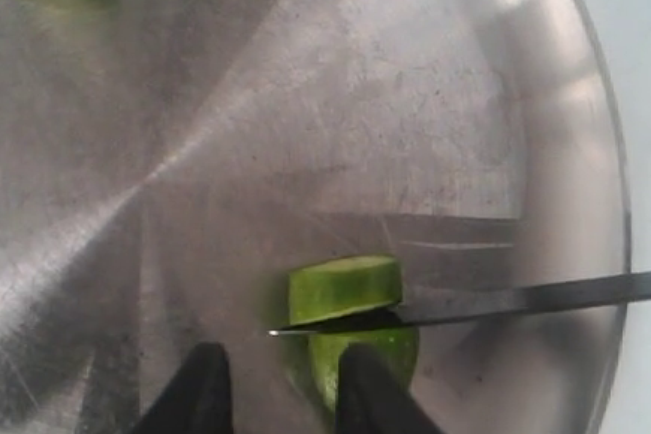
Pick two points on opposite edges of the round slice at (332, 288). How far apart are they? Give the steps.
Physical size ≈ 2.7 cm
Endpoints: (289, 297), (400, 274)
Apparent size = √((400 - 289)² + (297 - 274)²) = 113 px
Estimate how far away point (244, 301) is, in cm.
17.4
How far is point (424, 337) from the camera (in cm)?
18.7
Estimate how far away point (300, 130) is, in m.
0.186
